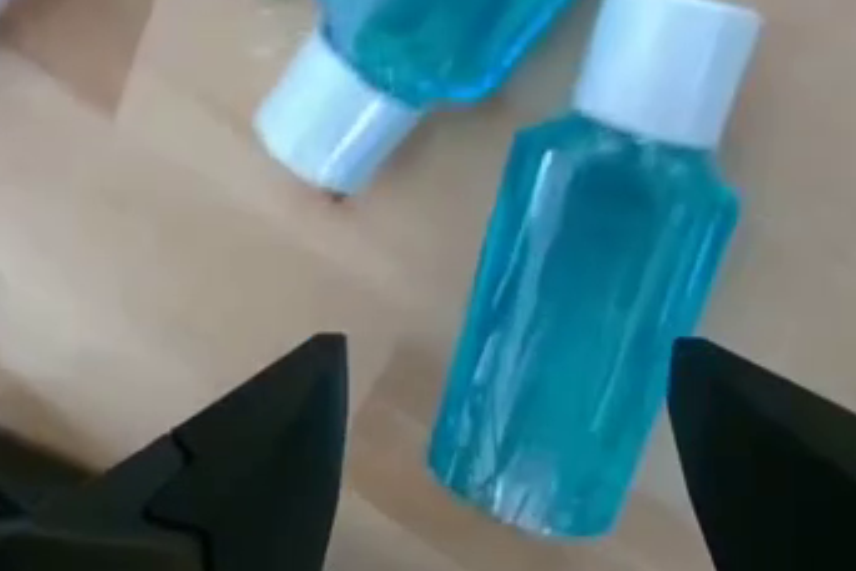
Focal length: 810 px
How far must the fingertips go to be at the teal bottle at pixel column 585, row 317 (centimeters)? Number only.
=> 1.8
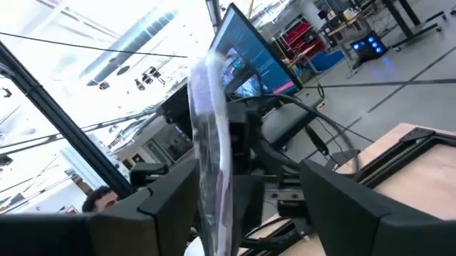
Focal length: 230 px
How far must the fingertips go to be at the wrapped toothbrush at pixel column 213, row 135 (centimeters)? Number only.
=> 3.4
